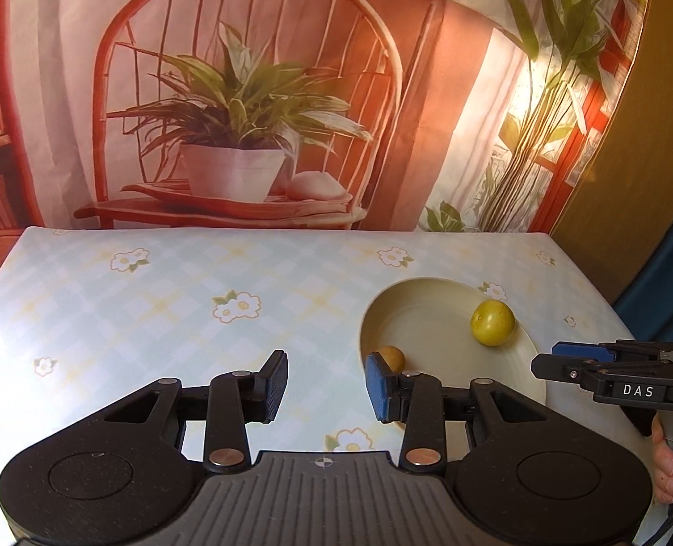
> Check whether pixel (230, 345) lies at a greater depth than pixel (516, 155).
No.
> Depth to pixel (252, 271), please. [centimetres]
34.2 centimetres.
> Depth estimate for pixel (294, 359), please. [centimetres]
27.6 centimetres.
> Which one is less deep in the scene, pixel (286, 256) or pixel (493, 99)?
Pixel (286, 256).
> Length of the straight line joining pixel (493, 99) and pixel (286, 256) in centimetres?
40.2 centimetres.
> the camera and pixel (233, 425) more than 5 centimetres apart?
Yes.
